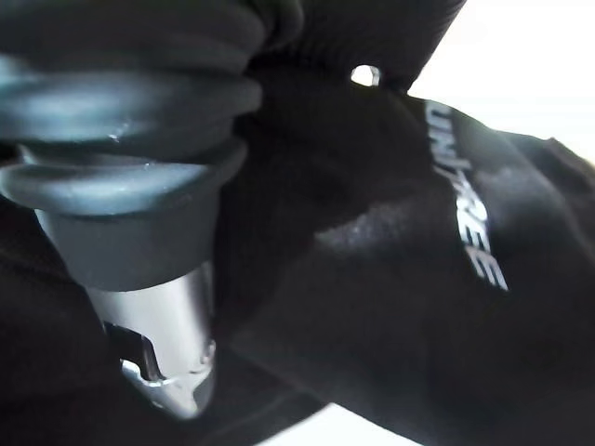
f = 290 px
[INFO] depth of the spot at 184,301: 7.6 centimeters
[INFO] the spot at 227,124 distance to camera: 6.3 centimeters
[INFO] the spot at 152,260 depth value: 6.5 centimeters
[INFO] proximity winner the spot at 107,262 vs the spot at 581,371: the spot at 107,262
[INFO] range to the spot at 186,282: 7.3 centimeters
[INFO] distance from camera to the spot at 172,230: 6.3 centimeters
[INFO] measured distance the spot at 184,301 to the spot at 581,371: 13.2 centimeters
